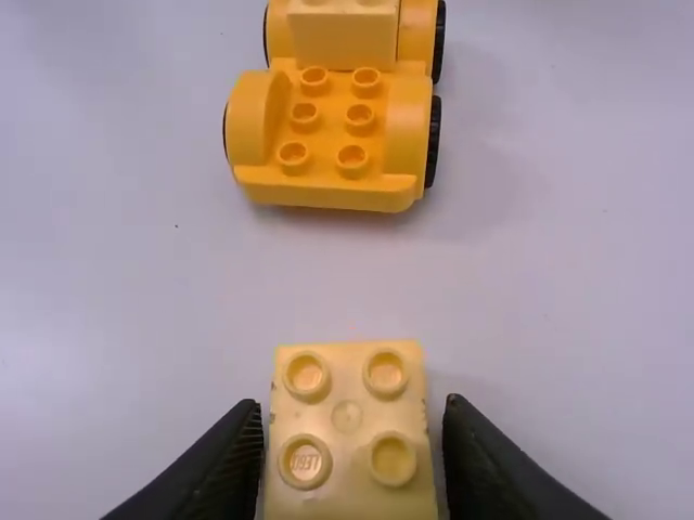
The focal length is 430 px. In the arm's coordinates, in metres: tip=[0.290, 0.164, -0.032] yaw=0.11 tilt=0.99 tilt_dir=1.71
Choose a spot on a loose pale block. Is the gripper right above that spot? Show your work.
Loose pale block: at (347, 428)
Going straight down, the gripper lands at: (351, 420)
Gap right in the picture ≈ 0.000 m
Gap up in the picture ≈ -0.003 m
Picture right, in the arm's axes = (cos(yaw), sin(yaw)) = (cos(0.11), sin(0.11)) = (0.994, 0.110)
Picture up, in the arm's axes = (-sin(yaw), cos(yaw)) = (-0.110, 0.994)
Move = gap right × picture right + gap up × picture up = 0.000 × (0.994, 0.110) + (-0.003) × (-0.110, 0.994) = (0.000, -0.003) m
Goal = tip + move = (0.290, 0.164) + (0.000, -0.003) = (0.290, 0.161) m
Length of the move = √(0.000² + (-0.003)²) = 0.003 m
Lined up (within 0.02 m)? 0.003 < 0.02, so yes
